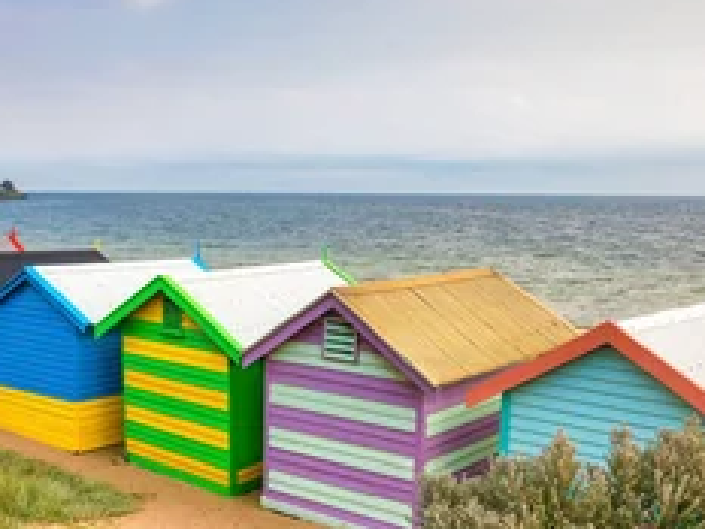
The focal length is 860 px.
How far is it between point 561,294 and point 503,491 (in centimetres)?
4298

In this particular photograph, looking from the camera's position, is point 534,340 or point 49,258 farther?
point 49,258

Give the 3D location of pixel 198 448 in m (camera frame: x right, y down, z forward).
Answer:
(-2.76, 3.28, 14.88)

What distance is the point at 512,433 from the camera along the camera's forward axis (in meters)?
11.1

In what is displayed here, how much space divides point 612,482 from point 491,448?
8.25m

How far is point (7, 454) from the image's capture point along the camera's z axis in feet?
51.0

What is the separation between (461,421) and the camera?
12.7m

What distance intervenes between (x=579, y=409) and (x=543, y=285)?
4054 cm

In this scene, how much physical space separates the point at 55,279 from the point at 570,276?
42551 mm

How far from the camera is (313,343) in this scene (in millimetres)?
13196

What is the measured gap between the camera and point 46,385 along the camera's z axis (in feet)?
55.1

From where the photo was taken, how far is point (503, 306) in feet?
50.6

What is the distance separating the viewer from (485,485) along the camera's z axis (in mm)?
5237

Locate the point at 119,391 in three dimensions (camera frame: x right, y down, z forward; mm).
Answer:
(-4805, 2627, 17072)

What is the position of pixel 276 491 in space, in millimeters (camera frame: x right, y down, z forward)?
(-1266, 3682, 13756)

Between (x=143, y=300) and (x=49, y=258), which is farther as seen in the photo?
(x=49, y=258)

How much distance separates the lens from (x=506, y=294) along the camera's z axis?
15897 mm

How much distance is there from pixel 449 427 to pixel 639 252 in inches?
2478

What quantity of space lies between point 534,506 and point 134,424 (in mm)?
12159

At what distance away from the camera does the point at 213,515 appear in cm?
1347
